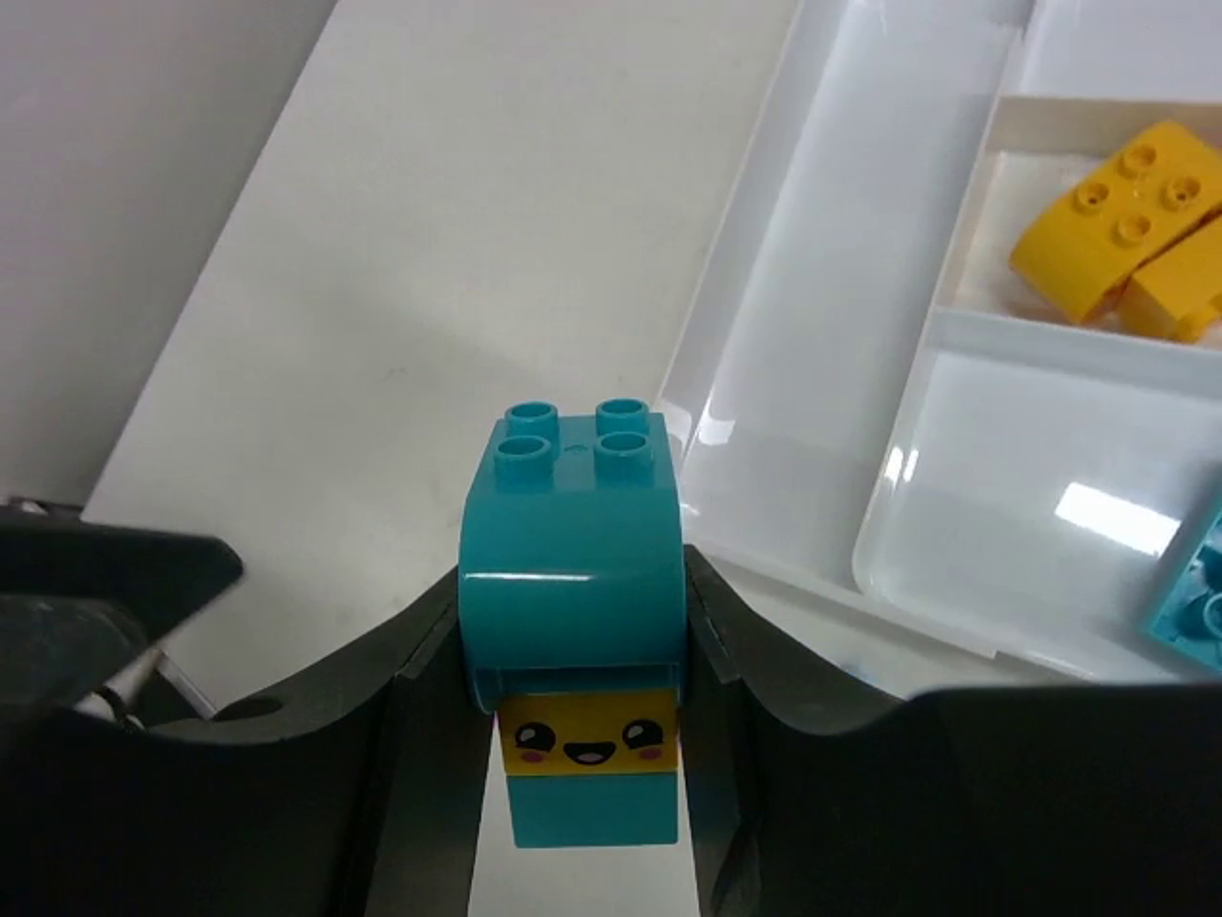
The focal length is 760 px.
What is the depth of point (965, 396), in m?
0.273
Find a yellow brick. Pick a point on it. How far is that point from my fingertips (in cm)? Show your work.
Where the fingertips would meet: at (588, 561), depth ≈ 14.9 cm
Yellow brick: at (1156, 190), depth ≈ 22.4 cm
Ahead = object depth − fingertip depth = 22.4 − 14.9 = 7.5 cm
Right of the fingertips ≈ 16.8 cm
Down from the fingertips ≈ -10.1 cm
Straight-line distance = √(ahead² + right² + down²) = √(7.5² + 16.8² + (-10.1)²) = 21.0 cm
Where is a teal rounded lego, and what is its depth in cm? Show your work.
Pixel: (569, 553)
Opposite edges: (458, 561), (681, 543)
Span in pixels = √((681 − 458)² + (561 − 543)²) = 224 px
Physical span ≈ 3.2 cm
Depth = focal length × physical span ÷ span in pixels = 760 × 3.2 ÷ 224 = 10.9 cm
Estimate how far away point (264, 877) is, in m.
0.053
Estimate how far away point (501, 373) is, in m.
0.371
